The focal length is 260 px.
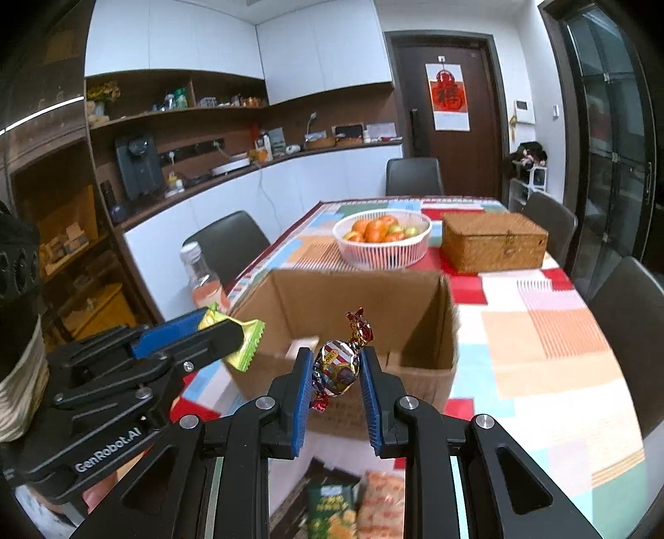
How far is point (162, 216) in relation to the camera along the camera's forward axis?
88.0 cm

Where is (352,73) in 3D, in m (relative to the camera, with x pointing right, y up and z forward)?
(0.128, 1.581, 1.418)

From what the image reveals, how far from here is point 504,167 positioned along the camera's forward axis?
5.627 ft

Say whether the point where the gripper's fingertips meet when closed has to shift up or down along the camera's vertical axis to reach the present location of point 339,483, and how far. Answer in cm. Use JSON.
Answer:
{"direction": "down", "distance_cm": 16.9}

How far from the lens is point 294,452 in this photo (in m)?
0.06

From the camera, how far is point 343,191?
1989 mm

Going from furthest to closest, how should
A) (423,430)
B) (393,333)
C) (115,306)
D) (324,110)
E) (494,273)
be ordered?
(324,110), (115,306), (494,273), (393,333), (423,430)

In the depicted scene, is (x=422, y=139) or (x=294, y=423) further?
(x=422, y=139)

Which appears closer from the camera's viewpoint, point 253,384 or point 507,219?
point 253,384

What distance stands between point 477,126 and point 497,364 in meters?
2.35

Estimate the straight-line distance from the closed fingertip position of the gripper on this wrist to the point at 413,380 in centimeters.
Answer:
7.5

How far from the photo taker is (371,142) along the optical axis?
1.76 meters

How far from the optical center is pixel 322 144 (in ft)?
6.21

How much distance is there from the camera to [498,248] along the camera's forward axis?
0.48 metres

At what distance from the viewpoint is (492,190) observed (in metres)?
2.01

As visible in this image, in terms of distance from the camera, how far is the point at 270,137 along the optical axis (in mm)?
2123

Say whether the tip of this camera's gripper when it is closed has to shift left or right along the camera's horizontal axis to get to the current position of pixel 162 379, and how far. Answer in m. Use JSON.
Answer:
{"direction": "left", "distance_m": 0.067}

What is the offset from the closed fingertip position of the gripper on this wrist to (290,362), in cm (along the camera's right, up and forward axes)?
(-3.8, -2.6, 7.2)

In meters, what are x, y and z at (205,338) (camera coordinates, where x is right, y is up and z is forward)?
(-0.064, -0.026, 0.113)

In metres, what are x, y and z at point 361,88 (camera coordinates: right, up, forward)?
(0.206, 1.591, 1.602)

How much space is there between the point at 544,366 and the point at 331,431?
327 mm

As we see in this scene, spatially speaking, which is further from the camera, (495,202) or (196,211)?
(196,211)

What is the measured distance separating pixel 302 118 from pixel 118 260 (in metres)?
1.92

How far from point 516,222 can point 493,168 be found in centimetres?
197.7

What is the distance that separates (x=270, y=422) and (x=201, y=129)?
202.7 cm

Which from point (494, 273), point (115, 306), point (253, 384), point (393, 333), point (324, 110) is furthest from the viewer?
point (324, 110)

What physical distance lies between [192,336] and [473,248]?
21.13 inches
